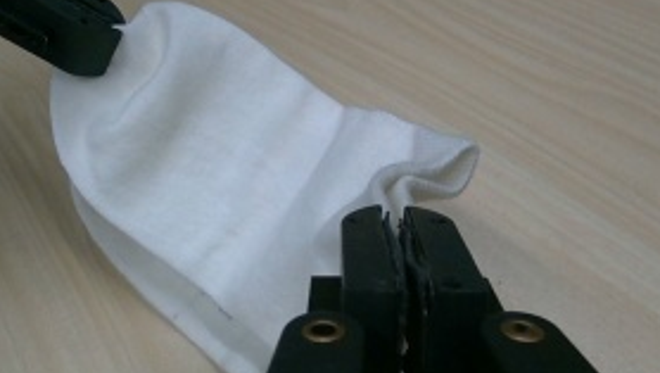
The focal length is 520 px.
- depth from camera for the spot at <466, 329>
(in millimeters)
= 71
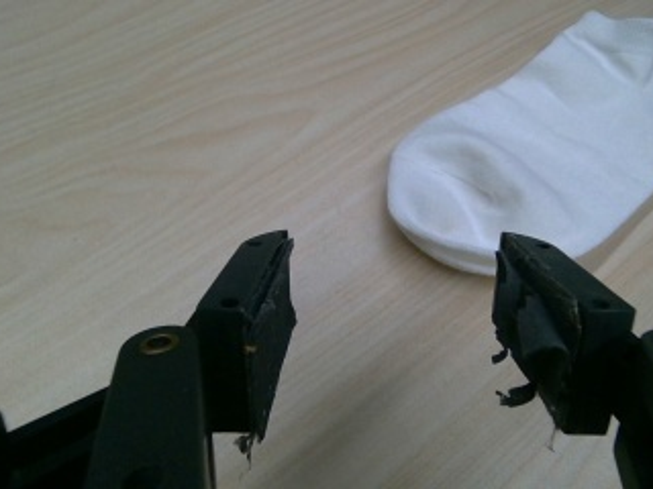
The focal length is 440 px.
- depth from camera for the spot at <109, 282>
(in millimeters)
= 156
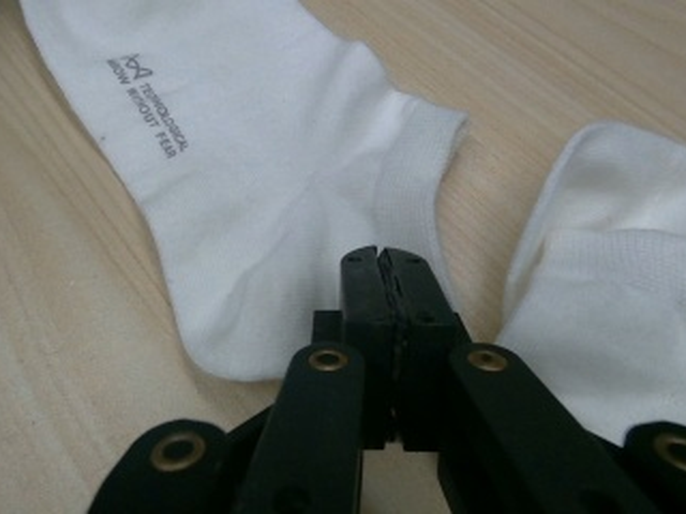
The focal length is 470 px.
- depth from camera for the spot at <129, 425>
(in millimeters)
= 104
